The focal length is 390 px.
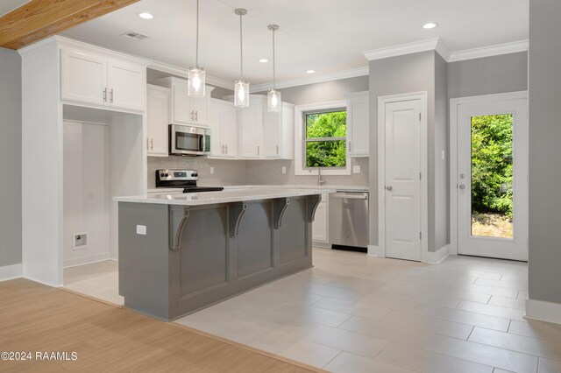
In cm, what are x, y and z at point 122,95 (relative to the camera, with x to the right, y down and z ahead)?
(-183, -106, 454)

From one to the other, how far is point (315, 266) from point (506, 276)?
82.7 inches

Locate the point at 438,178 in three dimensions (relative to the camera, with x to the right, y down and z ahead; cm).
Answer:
(204, -11, 509)

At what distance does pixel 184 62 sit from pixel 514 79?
441cm

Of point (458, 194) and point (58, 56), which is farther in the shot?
point (458, 194)

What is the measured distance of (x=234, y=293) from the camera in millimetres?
3588

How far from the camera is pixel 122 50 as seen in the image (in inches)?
201

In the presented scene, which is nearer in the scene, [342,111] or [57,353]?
[57,353]

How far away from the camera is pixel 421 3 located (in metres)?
3.75

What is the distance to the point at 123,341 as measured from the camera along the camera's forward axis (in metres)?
2.64

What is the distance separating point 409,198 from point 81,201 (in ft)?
13.7

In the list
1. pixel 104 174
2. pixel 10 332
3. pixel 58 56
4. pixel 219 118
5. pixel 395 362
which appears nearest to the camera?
pixel 395 362

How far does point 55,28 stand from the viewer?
370 centimetres

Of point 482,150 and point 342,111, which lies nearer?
point 482,150

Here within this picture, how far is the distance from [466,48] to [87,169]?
5136 millimetres

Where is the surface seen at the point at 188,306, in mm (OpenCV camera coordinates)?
(-738, 955, 3141)

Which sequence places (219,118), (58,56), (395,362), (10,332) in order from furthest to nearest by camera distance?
(219,118) > (58,56) > (10,332) > (395,362)

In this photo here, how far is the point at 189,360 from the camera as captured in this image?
2355 mm

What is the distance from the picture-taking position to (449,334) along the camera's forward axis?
2715mm

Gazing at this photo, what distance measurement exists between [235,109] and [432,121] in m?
3.26

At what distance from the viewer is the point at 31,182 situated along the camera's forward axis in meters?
4.28

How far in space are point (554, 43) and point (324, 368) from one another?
9.37 feet

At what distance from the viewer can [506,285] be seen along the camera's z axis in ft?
13.0
